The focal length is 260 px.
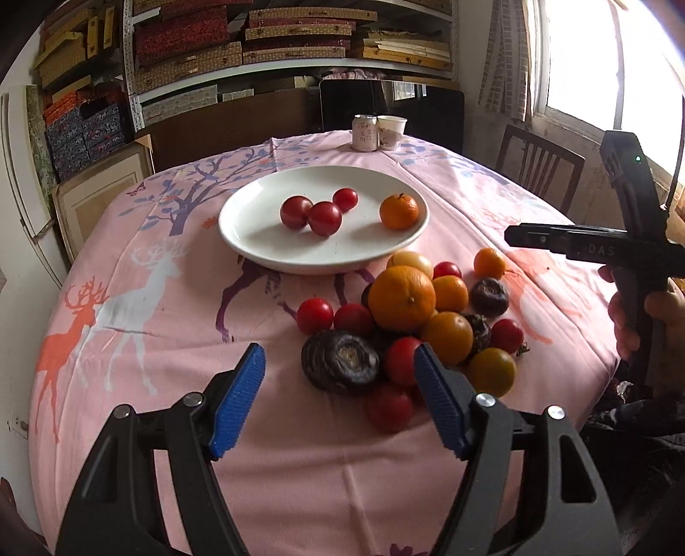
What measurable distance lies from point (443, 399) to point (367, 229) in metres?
0.259

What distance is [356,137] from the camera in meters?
0.576

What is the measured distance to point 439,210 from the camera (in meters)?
0.363

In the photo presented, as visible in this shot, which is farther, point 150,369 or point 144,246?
point 144,246

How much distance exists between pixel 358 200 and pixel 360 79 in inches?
44.66

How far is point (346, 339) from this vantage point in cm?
15.8

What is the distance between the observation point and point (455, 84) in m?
1.243

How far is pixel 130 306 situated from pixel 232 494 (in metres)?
0.230

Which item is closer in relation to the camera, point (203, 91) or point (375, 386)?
point (375, 386)

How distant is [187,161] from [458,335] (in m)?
1.351

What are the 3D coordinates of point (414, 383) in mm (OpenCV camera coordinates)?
(46, 62, 148)

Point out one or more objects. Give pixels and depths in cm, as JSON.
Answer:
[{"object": "white plate", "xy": [252, 240], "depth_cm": 29.5}, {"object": "pink deer-print cloth", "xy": [129, 308], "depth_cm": 22.6}, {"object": "chair", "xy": [539, 170], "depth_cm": 72.1}, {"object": "paper cup", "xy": [392, 133], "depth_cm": 56.4}, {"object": "can", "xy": [365, 133], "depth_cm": 56.0}]

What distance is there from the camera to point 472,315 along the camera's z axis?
0.607 ft

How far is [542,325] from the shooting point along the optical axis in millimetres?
196

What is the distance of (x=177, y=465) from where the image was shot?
44 millimetres

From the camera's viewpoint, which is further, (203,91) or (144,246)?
(203,91)

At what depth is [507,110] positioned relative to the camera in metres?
1.034

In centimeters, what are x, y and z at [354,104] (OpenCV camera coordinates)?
(7.8, -89.6, 111.8)
